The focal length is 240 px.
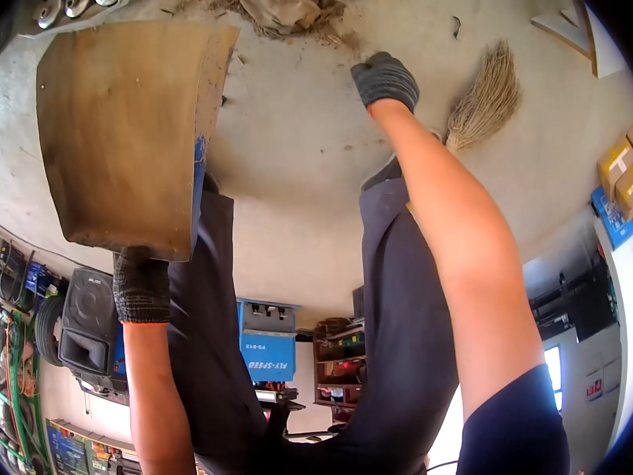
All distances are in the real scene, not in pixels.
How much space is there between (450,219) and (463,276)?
2.32 inches

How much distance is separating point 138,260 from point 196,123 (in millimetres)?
193

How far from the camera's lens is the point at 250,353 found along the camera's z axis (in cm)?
130.6

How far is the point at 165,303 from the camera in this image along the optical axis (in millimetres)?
272

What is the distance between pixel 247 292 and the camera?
134.1 centimetres

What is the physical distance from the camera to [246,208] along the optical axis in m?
0.687

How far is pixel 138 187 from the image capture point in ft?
0.815

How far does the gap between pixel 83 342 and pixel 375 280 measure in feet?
5.225

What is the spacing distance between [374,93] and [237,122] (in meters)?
0.289

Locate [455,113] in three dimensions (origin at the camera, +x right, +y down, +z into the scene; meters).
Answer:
(0.302, -0.267, 0.412)

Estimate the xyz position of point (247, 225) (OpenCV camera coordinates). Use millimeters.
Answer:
(-221, -38, 758)

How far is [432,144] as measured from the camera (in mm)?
252

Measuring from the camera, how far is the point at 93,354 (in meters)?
0.805

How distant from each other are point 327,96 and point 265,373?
4.823 feet

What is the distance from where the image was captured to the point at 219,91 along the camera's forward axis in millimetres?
184

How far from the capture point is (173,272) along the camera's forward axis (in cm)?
39.3

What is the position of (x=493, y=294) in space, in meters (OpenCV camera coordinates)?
(0.155, 0.047, 0.165)

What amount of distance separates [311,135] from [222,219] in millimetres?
267
